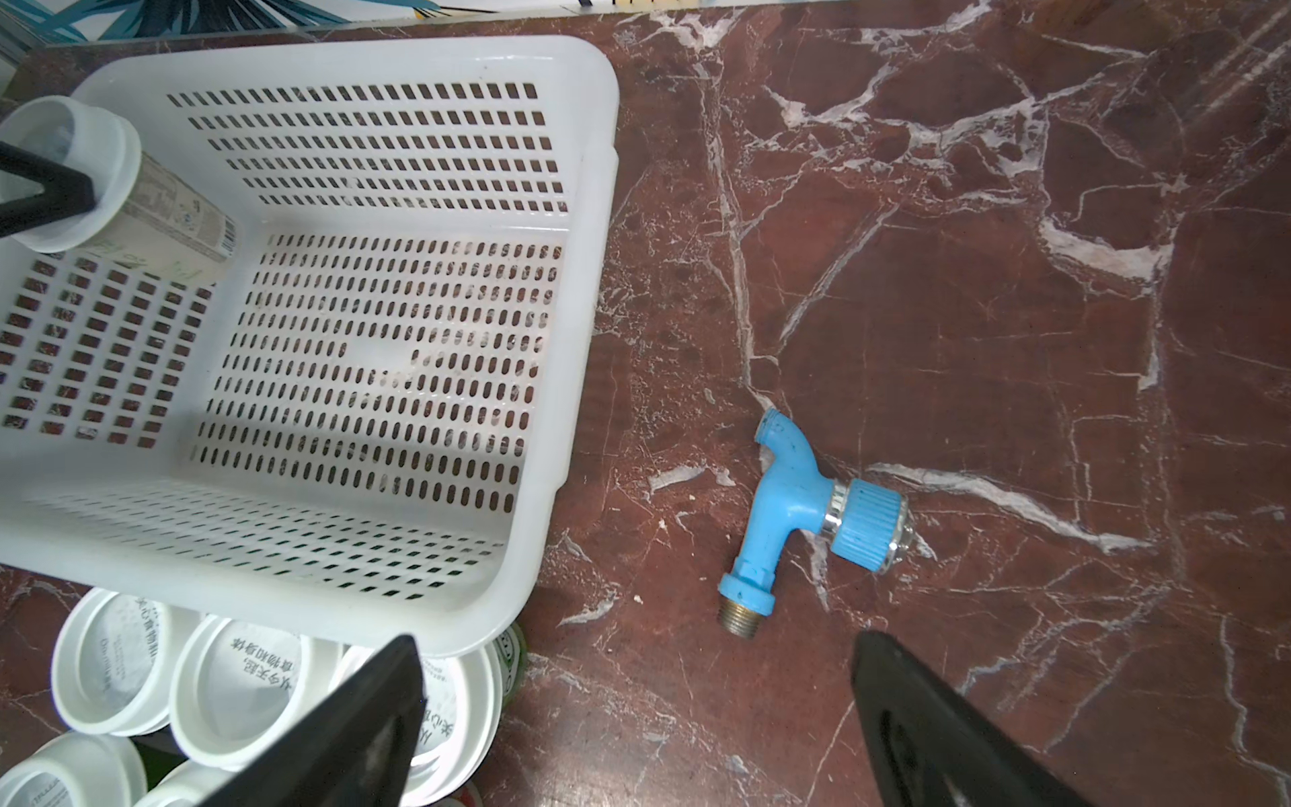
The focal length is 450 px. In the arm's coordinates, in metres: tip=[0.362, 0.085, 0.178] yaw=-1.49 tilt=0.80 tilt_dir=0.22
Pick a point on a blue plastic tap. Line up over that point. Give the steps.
Blue plastic tap: at (805, 511)
Where the gripper would land: (678, 597)
Offset right in the picture ≈ 0.065 m
Offset up in the picture ≈ 0.040 m
Picture right, in the arm's axes = (cos(yaw), sin(yaw)) = (cos(-1.49), sin(-1.49)) = (0.081, -0.997)
Picture up, in the arm's axes = (-sin(yaw), cos(yaw)) = (0.997, 0.081)
Move = offset right × picture right + offset up × picture up = 0.065 × (0.081, -0.997) + 0.040 × (0.997, 0.081) = (0.045, -0.062) m
Target = tip + move = (0.362, 0.085) + (0.045, -0.062) = (0.407, 0.023) m
Distance to move = √(0.045² + (-0.062)²) = 0.077 m
Lined up before moving (within 0.02 m)? 0.077 ≥ 0.02, so no
